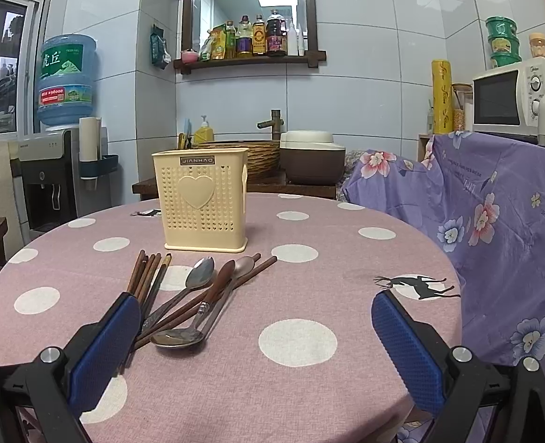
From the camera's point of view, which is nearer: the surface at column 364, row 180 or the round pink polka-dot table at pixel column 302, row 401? It's the round pink polka-dot table at pixel column 302, row 401.
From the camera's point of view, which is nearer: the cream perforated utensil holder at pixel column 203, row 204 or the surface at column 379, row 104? It's the cream perforated utensil holder at pixel column 203, row 204.
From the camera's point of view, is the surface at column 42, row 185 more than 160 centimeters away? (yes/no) No.
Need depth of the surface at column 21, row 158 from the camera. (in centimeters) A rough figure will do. Roughly 84 centimeters.
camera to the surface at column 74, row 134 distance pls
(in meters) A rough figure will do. I'd say 0.85 meters.
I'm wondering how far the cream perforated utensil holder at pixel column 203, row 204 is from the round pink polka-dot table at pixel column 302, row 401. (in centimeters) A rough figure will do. I get 31 centimeters.
